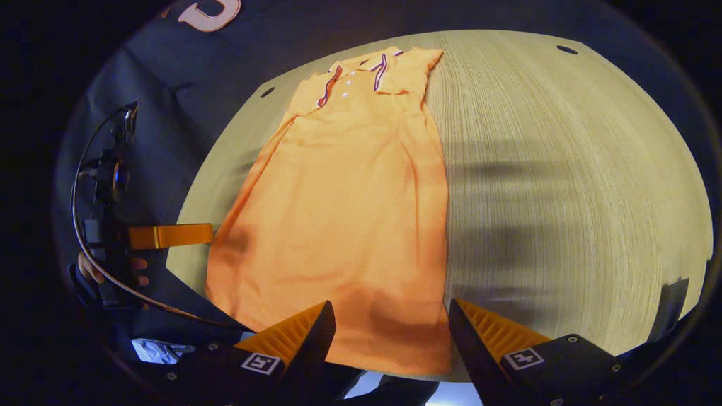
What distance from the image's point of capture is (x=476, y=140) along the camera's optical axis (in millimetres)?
204

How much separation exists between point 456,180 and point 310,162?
183 mm

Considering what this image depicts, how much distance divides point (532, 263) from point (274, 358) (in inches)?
6.97

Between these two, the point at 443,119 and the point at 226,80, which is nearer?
the point at 443,119

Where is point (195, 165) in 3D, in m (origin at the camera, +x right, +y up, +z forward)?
(-0.725, 0.187, 0.778)

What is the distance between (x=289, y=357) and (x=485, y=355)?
8.9 centimetres

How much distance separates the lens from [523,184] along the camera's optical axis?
0.160 meters

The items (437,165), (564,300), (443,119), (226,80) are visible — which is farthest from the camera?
(226,80)

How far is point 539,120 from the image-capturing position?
0.589 feet

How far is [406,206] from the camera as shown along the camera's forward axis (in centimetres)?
19.7

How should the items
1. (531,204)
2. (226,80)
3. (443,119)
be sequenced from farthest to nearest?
(226,80), (443,119), (531,204)

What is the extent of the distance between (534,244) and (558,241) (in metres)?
0.022

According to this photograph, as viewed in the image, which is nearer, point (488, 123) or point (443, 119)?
point (488, 123)

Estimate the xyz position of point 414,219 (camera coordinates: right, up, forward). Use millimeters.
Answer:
(45, -16, 189)

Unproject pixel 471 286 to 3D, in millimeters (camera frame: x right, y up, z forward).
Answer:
(81, -70, 143)

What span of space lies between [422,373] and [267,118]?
0.574 metres

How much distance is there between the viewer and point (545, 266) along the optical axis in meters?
0.121

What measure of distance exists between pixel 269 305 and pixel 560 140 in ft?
1.215

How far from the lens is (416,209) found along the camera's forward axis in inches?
7.59

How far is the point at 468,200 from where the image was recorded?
17.8cm

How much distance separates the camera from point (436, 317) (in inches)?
5.65

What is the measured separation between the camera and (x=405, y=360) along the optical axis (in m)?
0.134

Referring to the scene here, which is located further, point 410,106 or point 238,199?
point 238,199
